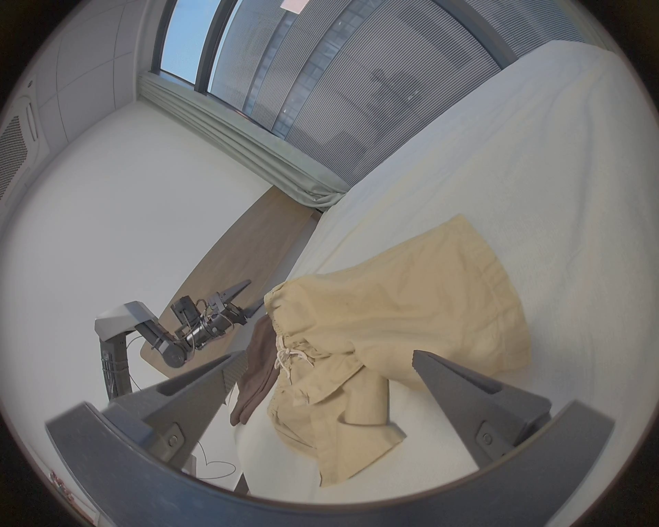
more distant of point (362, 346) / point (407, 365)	Point (362, 346)
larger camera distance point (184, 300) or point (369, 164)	Point (369, 164)
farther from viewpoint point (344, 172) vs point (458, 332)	Point (344, 172)
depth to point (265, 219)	1164 millimeters
